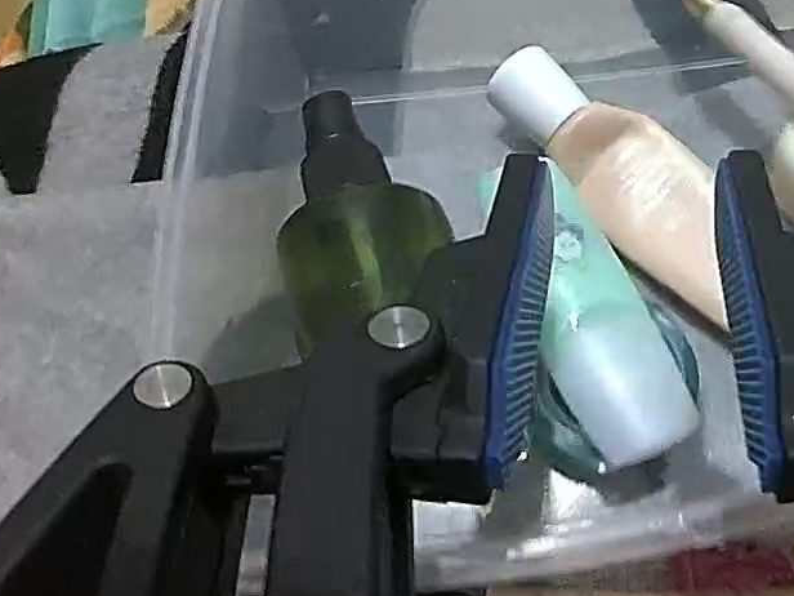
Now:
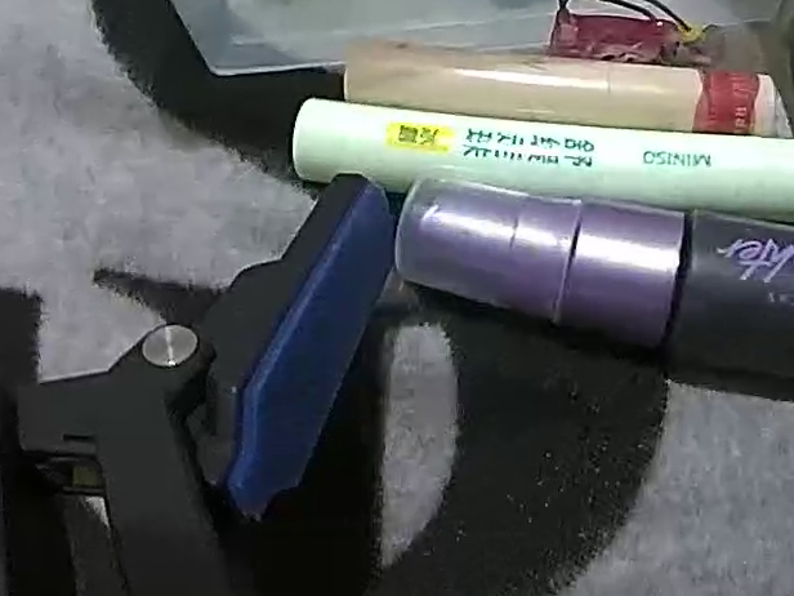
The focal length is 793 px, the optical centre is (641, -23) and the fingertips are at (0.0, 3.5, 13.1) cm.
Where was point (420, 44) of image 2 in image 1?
[547, 579]
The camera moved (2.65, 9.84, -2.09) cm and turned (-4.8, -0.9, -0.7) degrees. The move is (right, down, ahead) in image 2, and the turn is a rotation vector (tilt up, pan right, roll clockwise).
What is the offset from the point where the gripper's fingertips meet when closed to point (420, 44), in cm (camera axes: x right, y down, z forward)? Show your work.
Match in image 1: (547, 579)
Lens distortion: too large to triangulate
Depth by eye ≈ 15.3 cm
Right of the camera = (x − centre x) × depth ÷ focal length = (420 − 641) × 15.3 ÷ 793 = -4.3 cm
Down from the camera = (y − centre y) × depth ÷ focal length = (44 − (-23)) × 15.3 ÷ 793 = 1.3 cm
From the fingertips = (right, down, depth) − fingertips = (-4.3, 1.3, 15.3) − (0.0, 3.5, 13.1) = (-4.3, -2.2, 2.2) cm
Between the fingers? no
